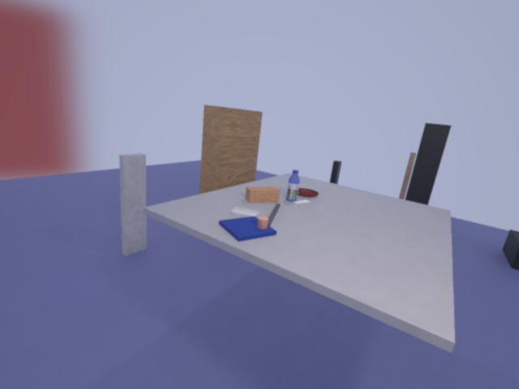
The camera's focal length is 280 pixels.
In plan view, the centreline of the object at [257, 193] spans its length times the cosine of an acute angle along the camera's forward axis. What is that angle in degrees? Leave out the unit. 65
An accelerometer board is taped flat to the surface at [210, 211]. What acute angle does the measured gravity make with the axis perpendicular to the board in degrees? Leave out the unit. 0
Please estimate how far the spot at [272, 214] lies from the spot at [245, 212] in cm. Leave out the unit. 11.6
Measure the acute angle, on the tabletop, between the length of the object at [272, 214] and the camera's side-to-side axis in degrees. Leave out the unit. 77
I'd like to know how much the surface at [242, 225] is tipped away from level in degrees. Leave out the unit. 0
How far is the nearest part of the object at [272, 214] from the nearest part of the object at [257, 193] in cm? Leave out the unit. 5.9
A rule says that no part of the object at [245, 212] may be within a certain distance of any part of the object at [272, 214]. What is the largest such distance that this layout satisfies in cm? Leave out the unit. 5.0
